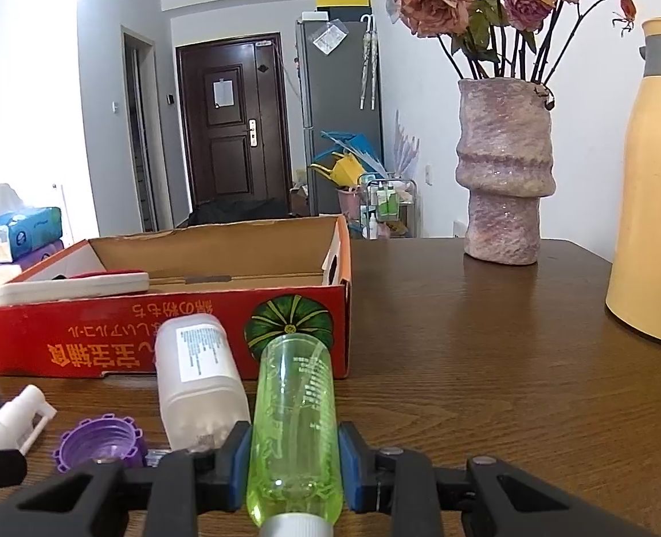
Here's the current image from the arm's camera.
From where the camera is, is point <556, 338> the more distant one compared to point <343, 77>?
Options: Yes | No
No
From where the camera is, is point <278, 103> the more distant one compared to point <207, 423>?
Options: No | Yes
Yes
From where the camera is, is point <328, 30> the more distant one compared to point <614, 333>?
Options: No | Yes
Yes
